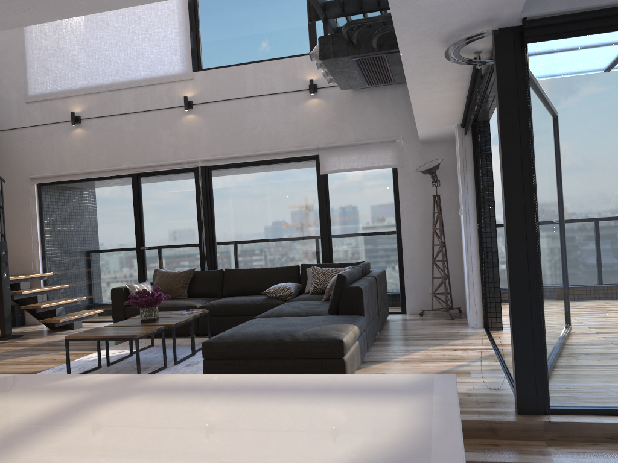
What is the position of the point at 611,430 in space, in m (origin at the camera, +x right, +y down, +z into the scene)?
(1.50, 0.94, 2.65)

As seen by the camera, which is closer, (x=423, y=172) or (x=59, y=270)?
(x=423, y=172)

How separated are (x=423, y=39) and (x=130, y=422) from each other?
8.56ft

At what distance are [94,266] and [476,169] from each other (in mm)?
5336

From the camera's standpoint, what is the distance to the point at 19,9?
8.64 ft

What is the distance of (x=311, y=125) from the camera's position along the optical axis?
6738 mm

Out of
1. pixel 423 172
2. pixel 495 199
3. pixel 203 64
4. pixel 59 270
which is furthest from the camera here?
pixel 495 199

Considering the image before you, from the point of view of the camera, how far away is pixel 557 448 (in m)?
2.62

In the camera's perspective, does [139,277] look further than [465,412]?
Yes

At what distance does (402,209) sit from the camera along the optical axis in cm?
649

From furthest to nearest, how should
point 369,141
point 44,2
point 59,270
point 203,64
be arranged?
1. point 59,270
2. point 203,64
3. point 369,141
4. point 44,2

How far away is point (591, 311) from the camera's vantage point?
2781 mm

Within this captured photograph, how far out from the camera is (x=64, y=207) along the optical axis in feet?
25.2

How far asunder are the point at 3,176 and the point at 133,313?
356 cm

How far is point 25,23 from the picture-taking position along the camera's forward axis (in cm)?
280

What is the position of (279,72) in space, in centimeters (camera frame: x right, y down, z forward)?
(-37, -213, 682)

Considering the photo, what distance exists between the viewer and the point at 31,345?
19.8 ft

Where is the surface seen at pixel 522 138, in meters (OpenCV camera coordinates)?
(1.12, -0.53, 2.81)

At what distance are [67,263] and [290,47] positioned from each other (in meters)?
4.35

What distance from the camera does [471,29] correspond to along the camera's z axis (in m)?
2.81

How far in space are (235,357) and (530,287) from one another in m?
1.92

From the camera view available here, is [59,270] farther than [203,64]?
Yes

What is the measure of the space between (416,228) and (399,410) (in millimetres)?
5675
